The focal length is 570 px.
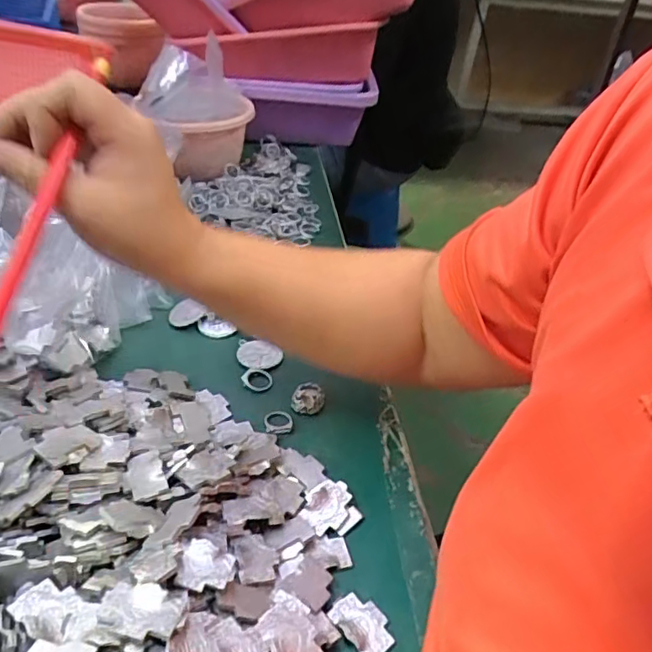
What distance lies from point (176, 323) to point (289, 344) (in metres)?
0.180

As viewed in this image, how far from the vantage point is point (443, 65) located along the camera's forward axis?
109.2 cm

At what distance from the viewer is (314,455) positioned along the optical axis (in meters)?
0.402

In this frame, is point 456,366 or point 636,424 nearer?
point 636,424

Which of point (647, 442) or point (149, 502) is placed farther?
point (149, 502)

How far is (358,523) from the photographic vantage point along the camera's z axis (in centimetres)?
36.3

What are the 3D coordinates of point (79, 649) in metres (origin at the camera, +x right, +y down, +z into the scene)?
(-0.103, 0.136, 0.238)

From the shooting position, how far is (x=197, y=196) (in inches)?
25.47

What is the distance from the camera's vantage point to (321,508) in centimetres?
36.1

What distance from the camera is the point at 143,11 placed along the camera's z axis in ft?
2.555

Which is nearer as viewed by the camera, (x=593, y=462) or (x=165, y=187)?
(x=593, y=462)

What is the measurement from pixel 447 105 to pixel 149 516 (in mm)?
1064

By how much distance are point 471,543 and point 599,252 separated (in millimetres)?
133

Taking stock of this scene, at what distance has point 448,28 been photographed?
1.049 metres

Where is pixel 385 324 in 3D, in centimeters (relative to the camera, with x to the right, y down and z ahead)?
(3.8, -0.1, 36.4)

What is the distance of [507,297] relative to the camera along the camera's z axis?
0.884ft

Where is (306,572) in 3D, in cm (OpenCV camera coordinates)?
(-1.1, 14.2, 32.6)

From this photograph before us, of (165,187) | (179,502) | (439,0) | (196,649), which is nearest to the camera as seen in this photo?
(196,649)

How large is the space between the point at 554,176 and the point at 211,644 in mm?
262

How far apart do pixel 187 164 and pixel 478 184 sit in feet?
6.033

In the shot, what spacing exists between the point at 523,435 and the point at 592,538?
0.046 m

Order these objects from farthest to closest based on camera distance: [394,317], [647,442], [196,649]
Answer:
[394,317] > [196,649] > [647,442]

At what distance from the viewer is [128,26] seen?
2.705 feet
